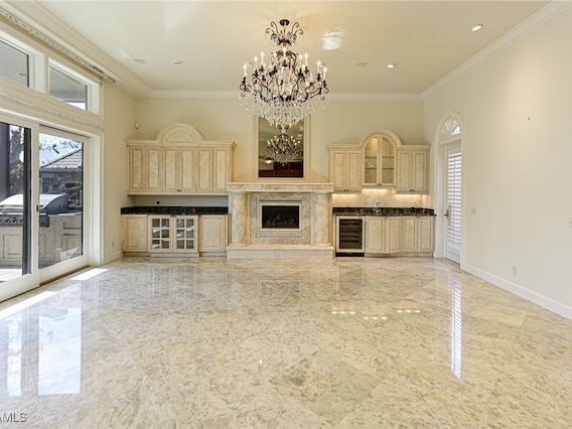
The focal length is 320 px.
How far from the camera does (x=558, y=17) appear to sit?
3.66m

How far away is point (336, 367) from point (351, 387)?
261 millimetres

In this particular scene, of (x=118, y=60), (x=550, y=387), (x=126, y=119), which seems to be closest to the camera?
(x=550, y=387)

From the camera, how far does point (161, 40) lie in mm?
4538

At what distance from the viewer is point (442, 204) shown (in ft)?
21.8

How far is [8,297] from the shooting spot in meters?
3.86

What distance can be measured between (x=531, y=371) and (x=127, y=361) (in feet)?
10.2

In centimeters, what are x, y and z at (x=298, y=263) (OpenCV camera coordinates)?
(24, 95, 617)

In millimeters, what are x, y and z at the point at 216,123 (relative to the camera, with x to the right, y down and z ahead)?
(-1598, -2070, 7145)

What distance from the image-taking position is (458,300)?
4.05m

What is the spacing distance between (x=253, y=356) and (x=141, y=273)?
3.48 meters

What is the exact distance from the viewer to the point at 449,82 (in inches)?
239

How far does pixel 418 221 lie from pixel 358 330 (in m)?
4.41

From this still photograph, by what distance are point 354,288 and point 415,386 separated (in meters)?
2.33

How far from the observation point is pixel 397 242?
22.4ft

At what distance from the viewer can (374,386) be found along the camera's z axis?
2.21 metres

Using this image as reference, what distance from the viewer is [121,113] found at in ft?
21.0

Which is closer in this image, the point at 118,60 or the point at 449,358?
the point at 449,358

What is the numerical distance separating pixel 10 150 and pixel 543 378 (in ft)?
19.4

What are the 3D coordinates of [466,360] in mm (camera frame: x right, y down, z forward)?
(1454, 1174, 2579)

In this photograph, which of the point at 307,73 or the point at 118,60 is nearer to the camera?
the point at 307,73

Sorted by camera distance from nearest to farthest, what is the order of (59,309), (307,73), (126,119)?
1. (59,309)
2. (307,73)
3. (126,119)
